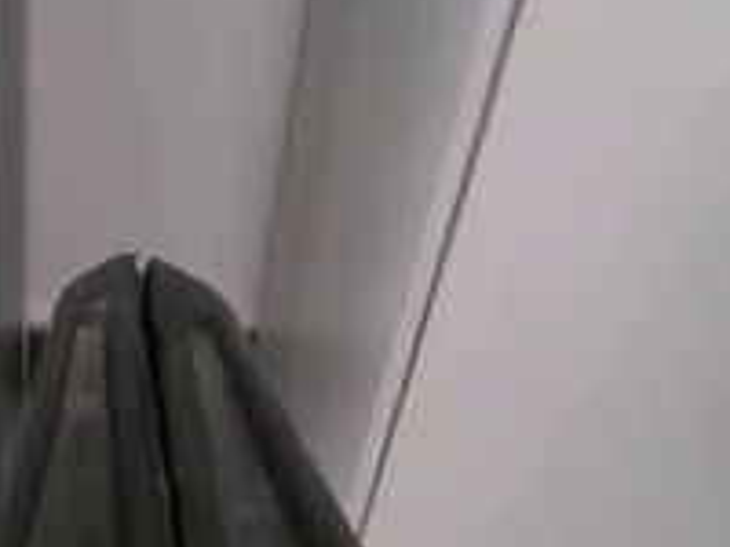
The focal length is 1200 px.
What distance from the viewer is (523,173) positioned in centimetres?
50.6

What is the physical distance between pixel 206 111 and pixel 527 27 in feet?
1.16

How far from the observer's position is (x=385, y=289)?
1.846ft

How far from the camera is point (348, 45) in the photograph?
2.122ft

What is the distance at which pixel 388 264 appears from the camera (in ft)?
1.83

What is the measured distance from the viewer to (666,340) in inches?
22.66

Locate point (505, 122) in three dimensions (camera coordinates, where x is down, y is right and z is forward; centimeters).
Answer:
(-5.7, 4.9, 48.8)

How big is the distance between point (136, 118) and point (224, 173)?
74 mm

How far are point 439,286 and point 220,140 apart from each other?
305mm

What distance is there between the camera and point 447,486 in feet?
2.02

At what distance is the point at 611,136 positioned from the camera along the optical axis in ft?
1.65

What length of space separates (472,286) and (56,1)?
1.102 ft

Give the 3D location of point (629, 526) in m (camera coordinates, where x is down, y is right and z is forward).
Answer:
(0.130, 0.129, 0.654)

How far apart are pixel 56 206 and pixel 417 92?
1.182 ft

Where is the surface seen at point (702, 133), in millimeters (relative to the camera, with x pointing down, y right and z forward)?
(-53, 123, 508)

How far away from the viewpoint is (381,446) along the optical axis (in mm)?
592

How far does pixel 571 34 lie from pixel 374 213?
0.15 meters

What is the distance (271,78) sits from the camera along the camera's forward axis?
77.7 centimetres
